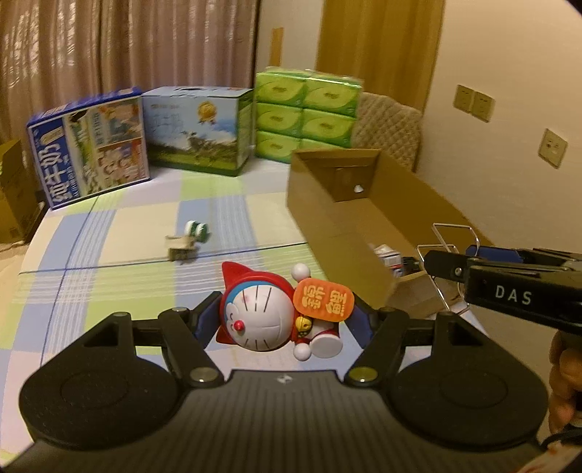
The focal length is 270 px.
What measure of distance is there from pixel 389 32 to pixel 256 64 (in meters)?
0.866

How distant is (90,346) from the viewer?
0.066 meters

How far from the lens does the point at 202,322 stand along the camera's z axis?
0.113 metres

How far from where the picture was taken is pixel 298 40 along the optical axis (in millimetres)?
793

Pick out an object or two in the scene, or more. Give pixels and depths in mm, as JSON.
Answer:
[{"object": "orange sign", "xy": [324, 299], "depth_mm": 128}, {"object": "blue milk carton box", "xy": [89, 145], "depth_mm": 468}]

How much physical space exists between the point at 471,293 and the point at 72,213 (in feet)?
2.298

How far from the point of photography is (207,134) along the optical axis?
59.9cm

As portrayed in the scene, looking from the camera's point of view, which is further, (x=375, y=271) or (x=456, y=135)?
(x=456, y=135)

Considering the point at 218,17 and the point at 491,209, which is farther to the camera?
the point at 218,17

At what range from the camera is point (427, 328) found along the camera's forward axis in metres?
0.086

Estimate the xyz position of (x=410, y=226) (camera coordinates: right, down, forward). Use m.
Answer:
(0.256, -0.010, 0.513)

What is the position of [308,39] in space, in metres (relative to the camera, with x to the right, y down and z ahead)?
(0.080, -0.629, 0.729)

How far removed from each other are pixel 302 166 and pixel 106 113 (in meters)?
0.440

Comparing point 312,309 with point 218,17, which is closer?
point 312,309

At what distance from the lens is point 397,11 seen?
639 millimetres

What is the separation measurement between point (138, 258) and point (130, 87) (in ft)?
4.169

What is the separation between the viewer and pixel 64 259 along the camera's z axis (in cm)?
38.8

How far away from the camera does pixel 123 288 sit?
1.211 ft
